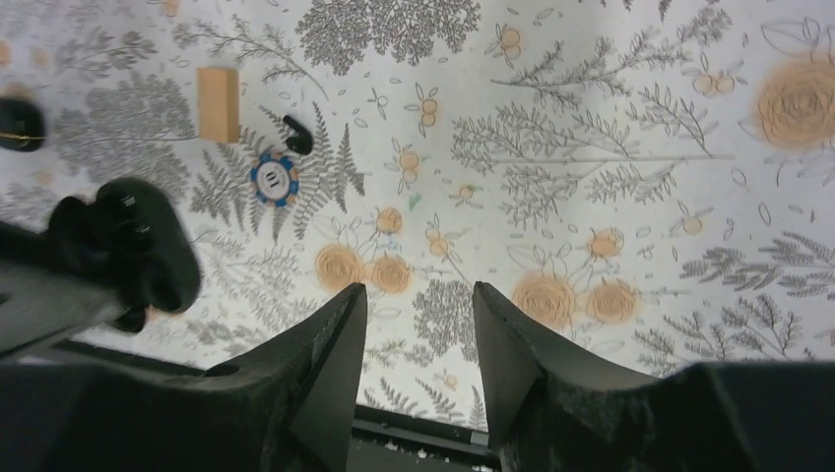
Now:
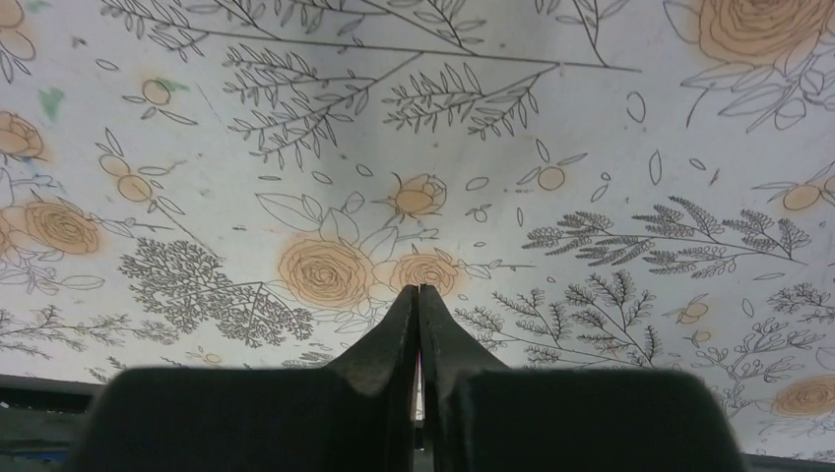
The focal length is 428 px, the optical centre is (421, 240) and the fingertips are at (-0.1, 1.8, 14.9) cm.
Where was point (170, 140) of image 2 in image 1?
[466, 217]
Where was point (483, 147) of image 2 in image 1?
[645, 209]
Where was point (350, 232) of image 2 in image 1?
[561, 270]
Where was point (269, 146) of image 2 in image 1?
[519, 217]
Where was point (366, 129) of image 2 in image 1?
[575, 203]
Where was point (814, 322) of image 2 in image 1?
out of view
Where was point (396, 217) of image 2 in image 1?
[592, 258]
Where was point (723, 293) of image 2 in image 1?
out of view
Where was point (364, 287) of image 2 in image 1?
[568, 313]
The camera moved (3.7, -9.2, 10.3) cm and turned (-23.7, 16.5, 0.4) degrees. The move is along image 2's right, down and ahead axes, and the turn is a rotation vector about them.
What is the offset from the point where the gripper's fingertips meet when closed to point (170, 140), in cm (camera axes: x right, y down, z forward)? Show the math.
Match in image 1: (466, 217)
Lens distortion: small
With the camera's turn undone = (466, 217) rotated by (23.7, -16.5, -0.4) degrees = (337, 21)
Shift in x = 337 - 170 = 167 px
Pixels from centre = 337 - 421 = -84 px
Depth = (focal length * move right - pixels from centre * move ahead) / shift = (428 * 3.7 - (-84) * 10.3) / 167 = (1583.6 - (-865.2)) / 167 = 2448.8 / 167 = 14.7 cm
Right of the camera: about -8.8 cm
Down from the camera: about -3.5 cm
From the fingertips = (right, down, depth) - fingertips = (-8.8, -3.5, 14.7) - (-0.1, 1.8, 14.9) = (-8.7, -5.3, -0.2) cm
Between the fingers? no
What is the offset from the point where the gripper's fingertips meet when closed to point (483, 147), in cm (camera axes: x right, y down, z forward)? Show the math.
Match in image 1: (645, 209)
Lens distortion: small
With the camera's turn undone = (645, 209) rotated by (23.7, -16.5, -0.4) degrees = (520, 26)
Shift in y = 26 - 147 = -121 px
Pixels from centre = 26 - 240 = -214 px
Depth = (focal length * move down - pixels from centre * move ahead) / shift = (428 * (-9.2) - (-214) * 10.3) / (-121) = (-3937.6 - (-2204.2)) / (-121) = -1733.4 / (-121) = 14.3 cm
Right of the camera = (x - centre x) * depth / focal length = (483 - 421) * 14.3 / 428 = 2.1 cm
Down from the camera = (y - centre y) * depth / focal length = (147 - 240) * 14.3 / 428 = -3.1 cm
From the fingertips = (right, down, depth) - fingertips = (2.1, -3.1, 14.3) - (-0.1, 1.8, 14.9) = (2.2, -4.9, -0.6) cm
Between the fingers? no
